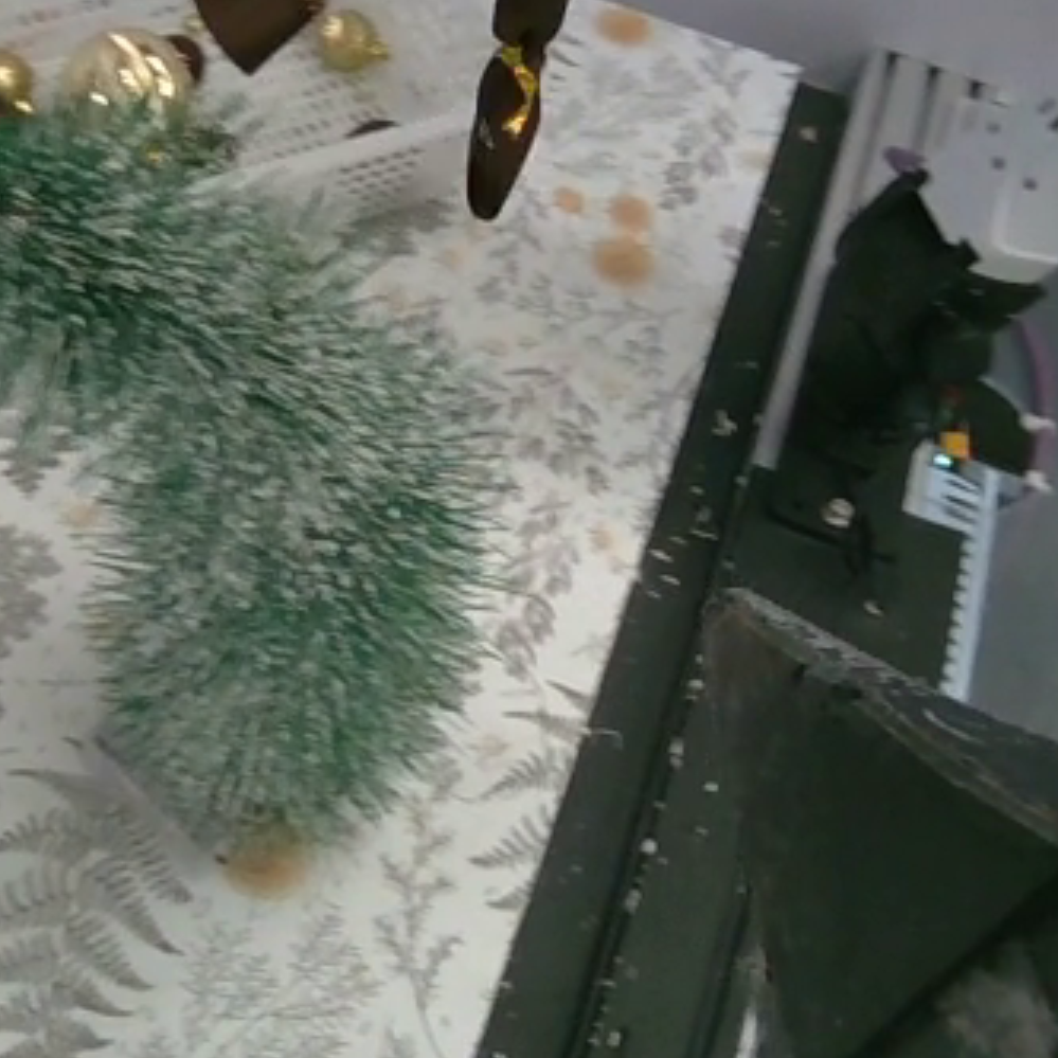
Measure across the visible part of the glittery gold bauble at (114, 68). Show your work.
Actual size ≈ 7.0 cm
Endpoints: (65, 68), (189, 68)
Size in pixels = 189 - 65 = 124 px
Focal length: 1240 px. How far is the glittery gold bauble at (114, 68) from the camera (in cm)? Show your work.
Depth = focal length × actual size / size in pixels = 1240 × 7.0 / 124 = 70.0 cm
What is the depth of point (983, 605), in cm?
64.4
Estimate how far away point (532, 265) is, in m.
0.740
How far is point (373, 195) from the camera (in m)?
0.714
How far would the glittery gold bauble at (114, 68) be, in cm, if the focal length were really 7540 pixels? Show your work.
Depth = focal length × actual size / size in pixels = 7540 × 7.0 / 124 = 425.6 cm
